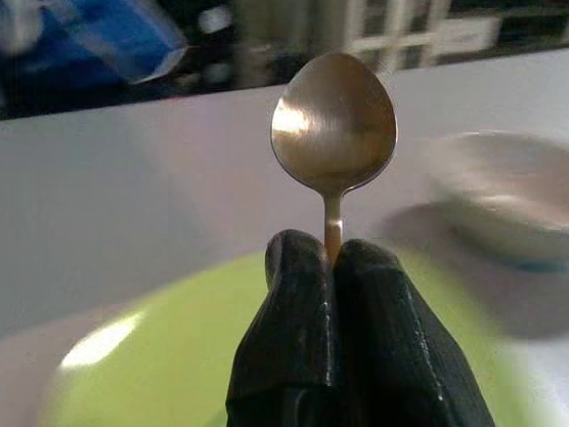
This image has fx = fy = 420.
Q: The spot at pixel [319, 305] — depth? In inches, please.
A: 2.7
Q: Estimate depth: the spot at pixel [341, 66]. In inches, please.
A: 5.4
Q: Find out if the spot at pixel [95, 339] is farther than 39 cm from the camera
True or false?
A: false
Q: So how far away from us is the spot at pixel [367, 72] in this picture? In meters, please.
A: 0.137
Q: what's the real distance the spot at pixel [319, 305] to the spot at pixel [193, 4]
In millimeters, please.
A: 1002
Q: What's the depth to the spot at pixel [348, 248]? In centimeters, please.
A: 8.9
